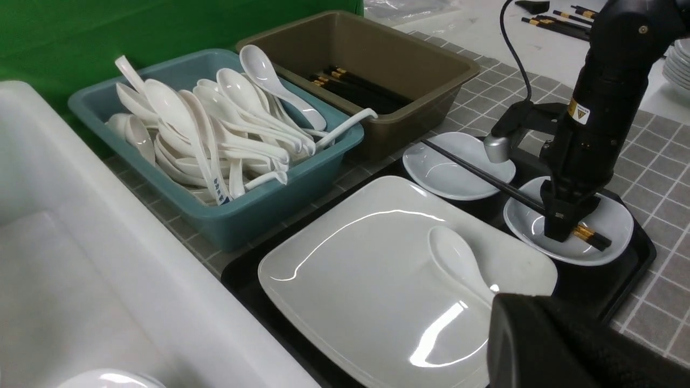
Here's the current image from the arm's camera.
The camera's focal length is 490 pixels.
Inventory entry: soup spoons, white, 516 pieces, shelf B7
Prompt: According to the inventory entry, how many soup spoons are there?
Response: The entry lists 516 pieces.

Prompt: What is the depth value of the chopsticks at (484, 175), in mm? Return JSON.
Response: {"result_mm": 587}

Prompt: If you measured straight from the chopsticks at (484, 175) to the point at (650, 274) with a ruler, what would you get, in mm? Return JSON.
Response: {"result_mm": 203}

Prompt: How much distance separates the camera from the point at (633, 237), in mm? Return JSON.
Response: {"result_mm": 561}

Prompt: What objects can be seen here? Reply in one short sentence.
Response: There are white spoons, chopsticks, plastic tubs, white bowls, a white plate, a black tray and a black robot arm.

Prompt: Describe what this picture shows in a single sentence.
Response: A black robot arm reaches over a white bowl and a chopstick on a tray of tableware, with tubs of spoons and chopsticks beside it.

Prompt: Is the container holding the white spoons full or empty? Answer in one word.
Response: Full

